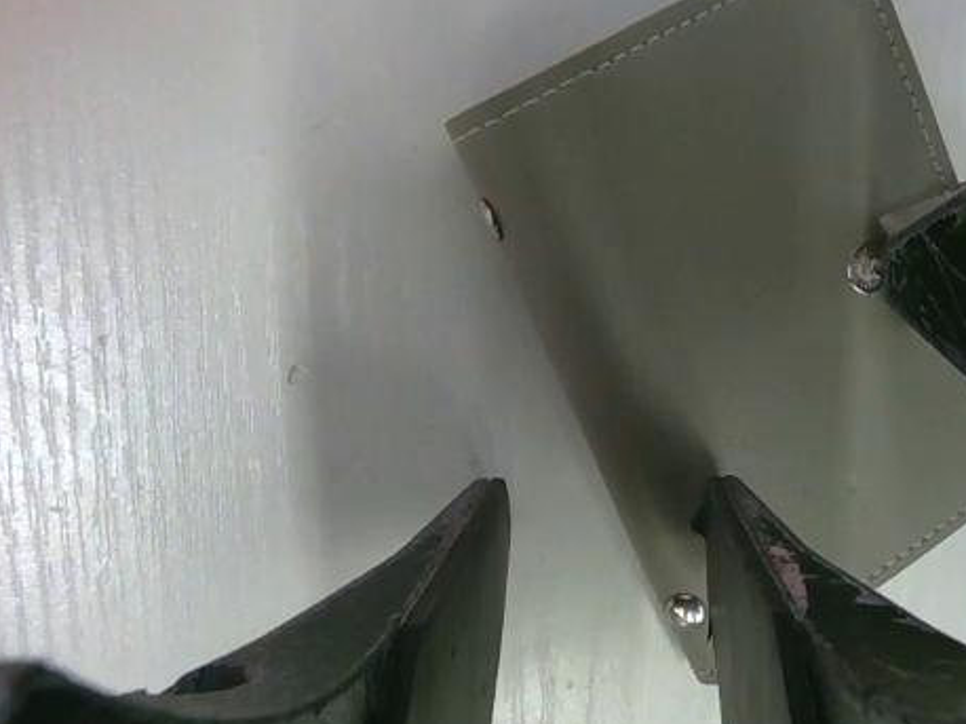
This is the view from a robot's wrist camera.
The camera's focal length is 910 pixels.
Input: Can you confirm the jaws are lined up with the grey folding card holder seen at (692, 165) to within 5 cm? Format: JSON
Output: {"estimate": true}
